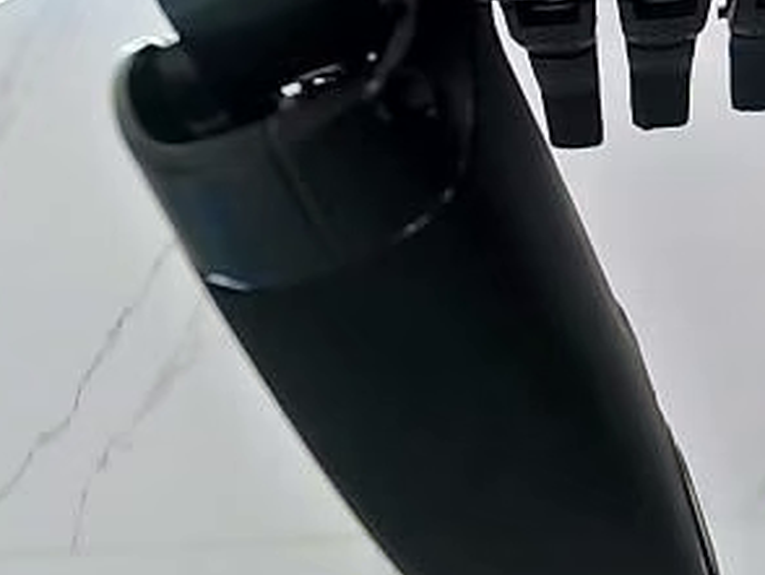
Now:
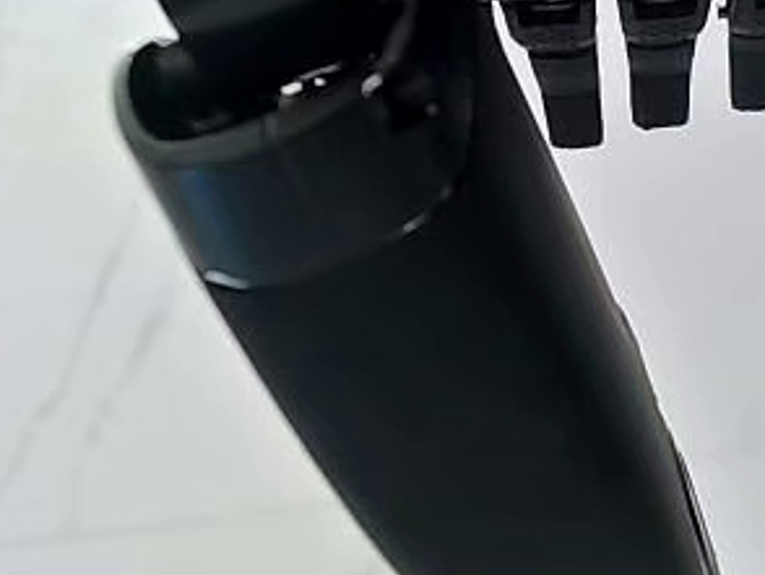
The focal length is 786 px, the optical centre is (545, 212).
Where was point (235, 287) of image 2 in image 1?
on the gripper
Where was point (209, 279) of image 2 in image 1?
on the gripper
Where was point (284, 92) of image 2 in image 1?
on the gripper
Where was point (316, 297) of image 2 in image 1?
on the gripper
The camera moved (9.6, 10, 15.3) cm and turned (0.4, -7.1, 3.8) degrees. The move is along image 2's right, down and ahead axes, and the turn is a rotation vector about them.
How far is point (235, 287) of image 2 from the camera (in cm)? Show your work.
In image 1: it moves with the camera, so can't triangulate
Depth by eye ≈ 6.2 cm
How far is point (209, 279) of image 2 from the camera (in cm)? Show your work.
In image 1: it moves with the camera, so can't triangulate
Depth by eye ≈ 6.2 cm
